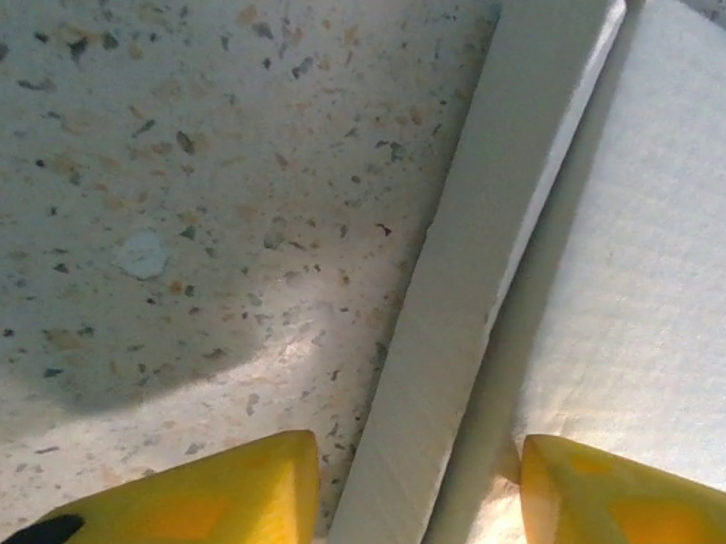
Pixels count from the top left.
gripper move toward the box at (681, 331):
5.0 cm to the right, 1.1 cm up and 2.3 cm forward.
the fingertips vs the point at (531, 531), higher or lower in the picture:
Higher.
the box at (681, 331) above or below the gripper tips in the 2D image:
Above.
